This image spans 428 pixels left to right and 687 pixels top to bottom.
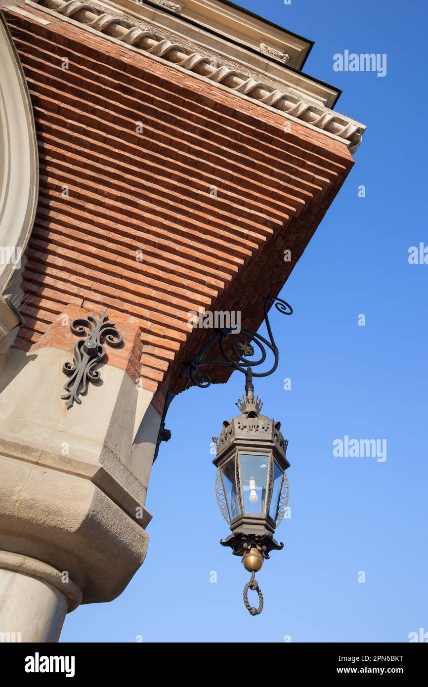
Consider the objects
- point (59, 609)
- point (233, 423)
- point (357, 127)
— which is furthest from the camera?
point (357, 127)

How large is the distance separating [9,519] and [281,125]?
349cm

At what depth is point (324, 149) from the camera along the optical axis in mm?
4641

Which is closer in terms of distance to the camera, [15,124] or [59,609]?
[59,609]

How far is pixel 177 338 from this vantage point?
3.89m

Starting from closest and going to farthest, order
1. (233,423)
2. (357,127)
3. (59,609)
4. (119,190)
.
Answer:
1. (59,609)
2. (233,423)
3. (119,190)
4. (357,127)

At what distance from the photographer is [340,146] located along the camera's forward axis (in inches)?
191

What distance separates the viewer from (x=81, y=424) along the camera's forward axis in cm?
324

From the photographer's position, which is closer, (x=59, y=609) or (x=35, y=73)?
(x=59, y=609)

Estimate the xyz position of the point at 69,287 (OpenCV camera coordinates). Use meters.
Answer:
(-0.93, -0.36, 3.79)

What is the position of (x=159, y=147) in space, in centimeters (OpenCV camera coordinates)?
(-41, -146, 436)

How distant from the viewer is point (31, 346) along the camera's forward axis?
3.55 meters

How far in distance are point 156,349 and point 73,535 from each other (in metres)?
1.34

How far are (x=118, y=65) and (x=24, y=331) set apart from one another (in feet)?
7.17

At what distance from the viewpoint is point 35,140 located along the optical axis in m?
4.02

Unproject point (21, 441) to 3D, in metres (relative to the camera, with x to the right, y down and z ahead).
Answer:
(-0.99, 0.50, 3.01)

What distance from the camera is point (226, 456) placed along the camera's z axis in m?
3.53

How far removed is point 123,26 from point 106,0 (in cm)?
71

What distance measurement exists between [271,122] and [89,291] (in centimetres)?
202

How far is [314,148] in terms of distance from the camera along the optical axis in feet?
15.2

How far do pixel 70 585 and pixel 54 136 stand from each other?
118 inches

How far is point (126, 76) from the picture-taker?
4.36 m

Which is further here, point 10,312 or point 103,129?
point 103,129
